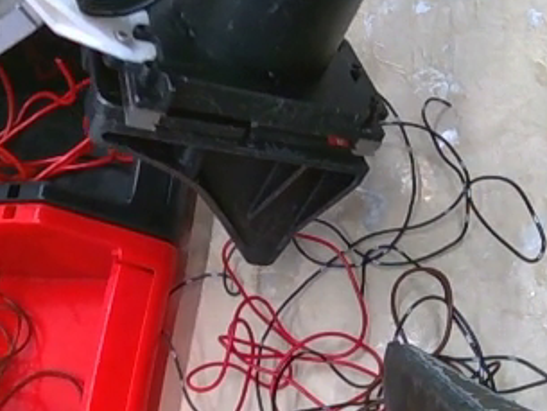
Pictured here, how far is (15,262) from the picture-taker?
1.161 ft

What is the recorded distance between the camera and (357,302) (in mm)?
313

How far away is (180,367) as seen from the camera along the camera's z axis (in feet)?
1.08

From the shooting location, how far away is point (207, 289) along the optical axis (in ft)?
1.12

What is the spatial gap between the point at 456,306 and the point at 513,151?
74 millimetres

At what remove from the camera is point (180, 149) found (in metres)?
0.24

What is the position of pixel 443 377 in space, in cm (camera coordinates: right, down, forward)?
(2.9, 3.0, 12.1)

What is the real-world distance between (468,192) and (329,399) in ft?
0.36

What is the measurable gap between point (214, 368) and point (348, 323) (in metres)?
0.07

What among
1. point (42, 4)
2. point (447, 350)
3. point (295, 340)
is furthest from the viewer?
point (295, 340)

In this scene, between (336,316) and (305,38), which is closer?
(305,38)

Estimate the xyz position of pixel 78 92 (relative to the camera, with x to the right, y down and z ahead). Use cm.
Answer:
(-11.9, -6.8, 42.1)

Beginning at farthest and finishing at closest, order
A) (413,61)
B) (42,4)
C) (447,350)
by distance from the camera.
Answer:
(413,61)
(447,350)
(42,4)

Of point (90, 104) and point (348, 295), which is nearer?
point (90, 104)

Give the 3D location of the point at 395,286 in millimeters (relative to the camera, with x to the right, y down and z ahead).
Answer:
(52, 35, 307)

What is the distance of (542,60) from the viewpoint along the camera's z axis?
1.079 ft

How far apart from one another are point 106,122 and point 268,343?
147mm

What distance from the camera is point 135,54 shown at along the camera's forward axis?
20.6 cm

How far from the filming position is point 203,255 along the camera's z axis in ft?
1.15

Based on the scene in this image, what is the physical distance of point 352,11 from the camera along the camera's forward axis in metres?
0.22

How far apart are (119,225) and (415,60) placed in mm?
164

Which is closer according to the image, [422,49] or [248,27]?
[248,27]

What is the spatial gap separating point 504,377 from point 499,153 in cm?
9.9
